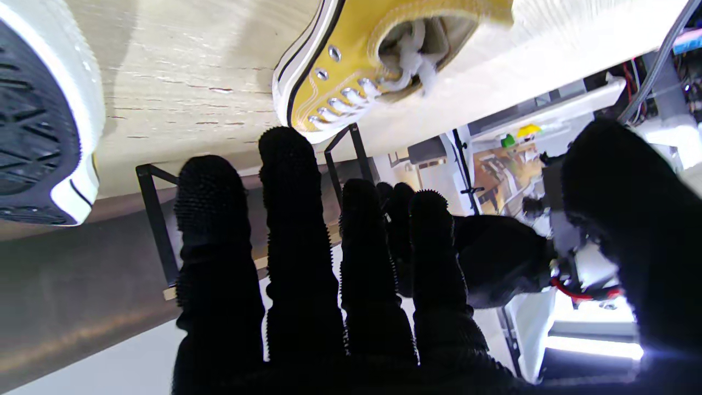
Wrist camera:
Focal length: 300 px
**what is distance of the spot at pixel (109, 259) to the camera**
approximately 470 millimeters

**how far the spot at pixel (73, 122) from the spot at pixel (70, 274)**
approximately 477 millimeters

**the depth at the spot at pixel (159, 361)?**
approximately 488 millimeters

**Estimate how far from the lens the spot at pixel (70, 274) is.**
approximately 434 millimeters

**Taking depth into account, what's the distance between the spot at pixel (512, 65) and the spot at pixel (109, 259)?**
approximately 672 millimeters

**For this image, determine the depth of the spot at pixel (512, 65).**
approximately 415 millimeters

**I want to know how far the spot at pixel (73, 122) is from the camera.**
approximately 109 millimeters

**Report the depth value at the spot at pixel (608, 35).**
approximately 408 millimeters

